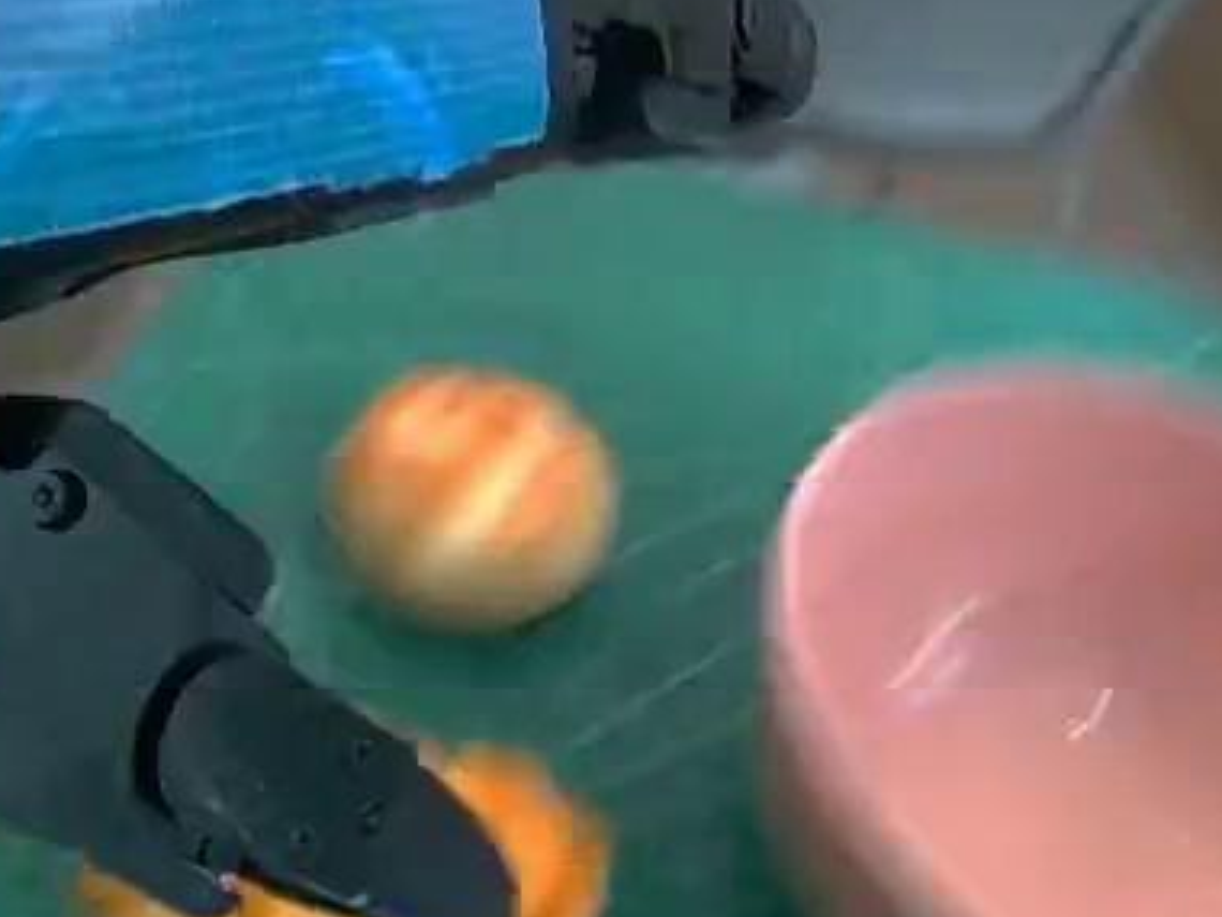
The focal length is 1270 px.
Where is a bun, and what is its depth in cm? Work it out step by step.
Location: (471, 497)
Edges: (326, 498), (619, 498)
Size in pixels = 619 − 326 = 293 px
Real size ≈ 8.2 cm
Distance = focal length × real size / size in pixels = 1270 × 8.2 / 293 = 35.5 cm
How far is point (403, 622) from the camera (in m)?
0.350
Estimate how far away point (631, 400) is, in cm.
42.9
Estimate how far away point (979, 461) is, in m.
0.330
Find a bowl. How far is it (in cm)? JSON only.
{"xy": [1181, 731], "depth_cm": 34.0}
